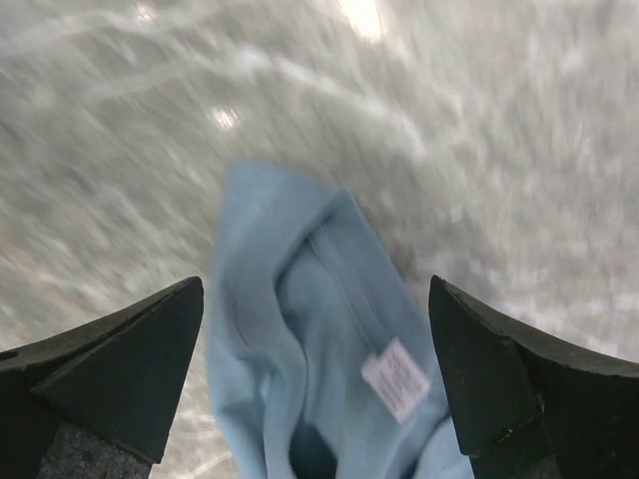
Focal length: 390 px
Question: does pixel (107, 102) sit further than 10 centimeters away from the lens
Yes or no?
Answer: Yes.

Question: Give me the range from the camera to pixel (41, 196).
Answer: About 20.7 centimeters.

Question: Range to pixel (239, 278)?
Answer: Around 16.6 centimeters.

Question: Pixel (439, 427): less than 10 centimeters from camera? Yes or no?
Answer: No.

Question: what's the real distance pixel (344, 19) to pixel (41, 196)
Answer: They're about 18.0 centimeters apart.

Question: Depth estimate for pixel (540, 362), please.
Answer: The camera is 7.1 centimeters from pixel (540, 362).

